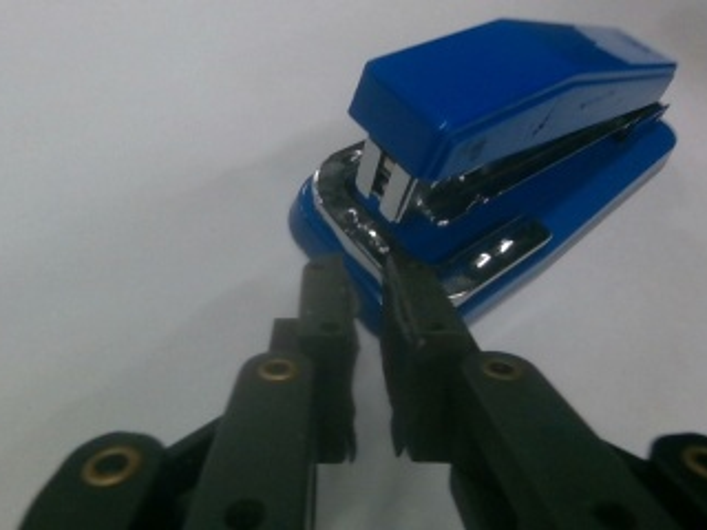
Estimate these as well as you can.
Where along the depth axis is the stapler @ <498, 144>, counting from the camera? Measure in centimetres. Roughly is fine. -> 8
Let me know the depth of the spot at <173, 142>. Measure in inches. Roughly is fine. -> 6
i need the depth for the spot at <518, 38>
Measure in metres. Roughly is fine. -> 0.09
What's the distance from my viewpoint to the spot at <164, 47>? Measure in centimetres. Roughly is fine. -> 17
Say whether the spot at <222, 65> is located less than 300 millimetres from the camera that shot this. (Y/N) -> Y
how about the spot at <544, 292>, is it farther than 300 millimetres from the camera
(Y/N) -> N
